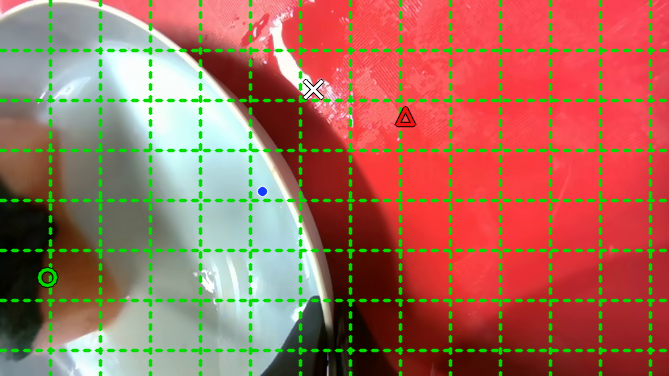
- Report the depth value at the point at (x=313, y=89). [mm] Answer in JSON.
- {"result_mm": 90}
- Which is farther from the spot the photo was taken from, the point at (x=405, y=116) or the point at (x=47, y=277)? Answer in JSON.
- {"result": "point at (x=47, y=277)"}
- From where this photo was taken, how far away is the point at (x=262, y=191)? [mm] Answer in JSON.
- {"result_mm": 98}
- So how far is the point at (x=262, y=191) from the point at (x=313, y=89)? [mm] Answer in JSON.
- {"result_mm": 32}
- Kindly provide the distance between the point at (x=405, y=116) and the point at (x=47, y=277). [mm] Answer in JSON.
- {"result_mm": 140}
